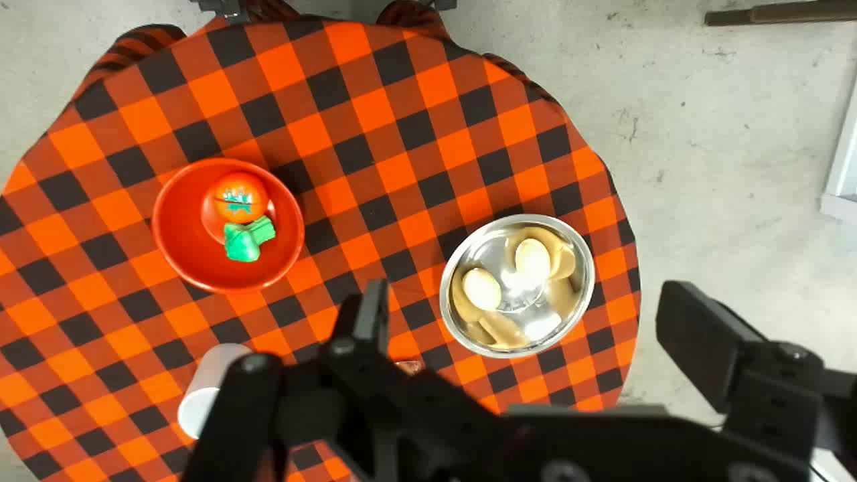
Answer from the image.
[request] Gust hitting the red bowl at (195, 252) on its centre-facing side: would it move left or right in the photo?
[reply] left
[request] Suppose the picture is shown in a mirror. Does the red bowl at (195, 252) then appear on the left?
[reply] no
